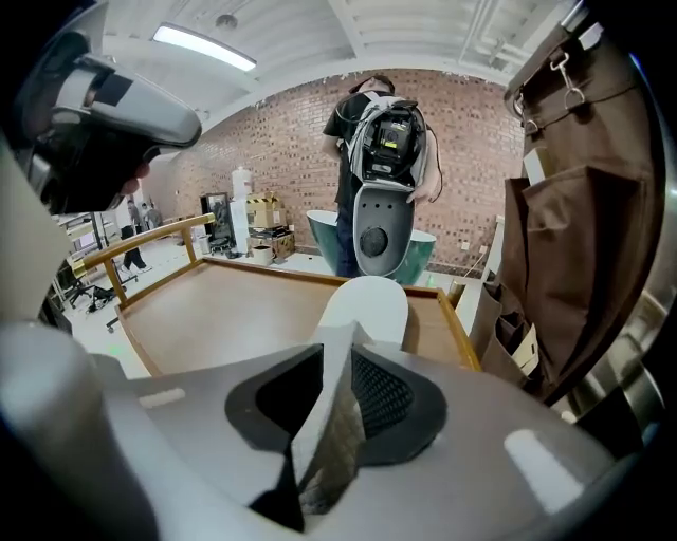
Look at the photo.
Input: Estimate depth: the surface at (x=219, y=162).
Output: 7.3 ft
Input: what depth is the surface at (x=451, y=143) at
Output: 4.0 ft
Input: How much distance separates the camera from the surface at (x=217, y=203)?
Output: 7.6 ft
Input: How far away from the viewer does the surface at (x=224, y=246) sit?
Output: 8.0 ft
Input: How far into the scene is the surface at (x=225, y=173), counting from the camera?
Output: 7.5 ft
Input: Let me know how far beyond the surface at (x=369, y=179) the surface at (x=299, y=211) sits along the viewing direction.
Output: 5.1 ft
